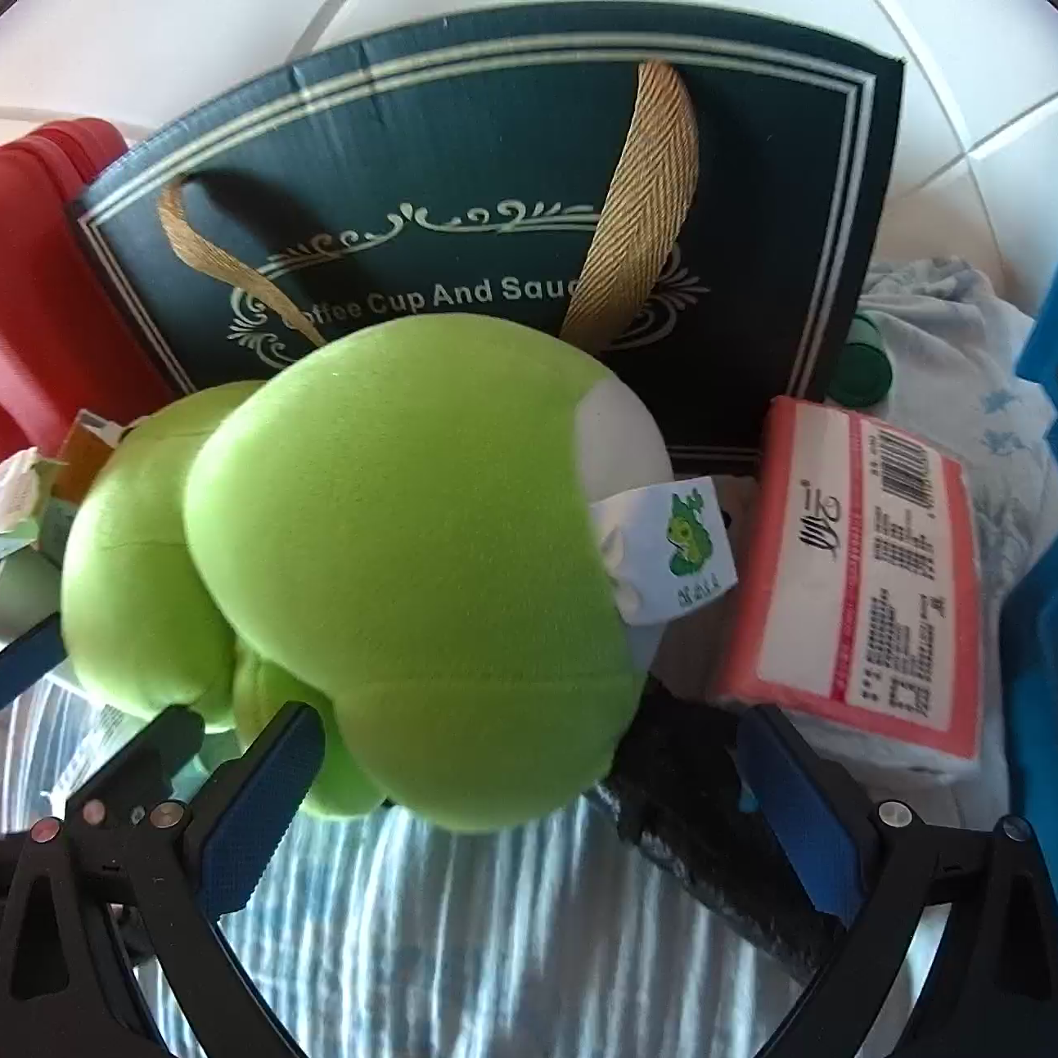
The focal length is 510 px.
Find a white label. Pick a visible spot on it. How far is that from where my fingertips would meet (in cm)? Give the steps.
Where the fingertips would meet: at (534, 697), depth ≈ 12.9 cm
White label: at (661, 537), depth ≈ 8.5 cm
Forward = object depth − fingertip depth = 8.5 − 12.9 = -4.4 cm
Right of the fingertips ≈ 2.2 cm
Down from the fingertips ≈ -4.0 cm
Distance = √(forward² + right² + down²) = √((-4.4)² + 2.2² + (-4.0)²) = 6.3 cm
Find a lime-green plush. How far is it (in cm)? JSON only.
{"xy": [388, 519], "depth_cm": 7.8}
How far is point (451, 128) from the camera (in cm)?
9.1
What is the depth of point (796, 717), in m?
0.105
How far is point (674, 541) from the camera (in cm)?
8.7
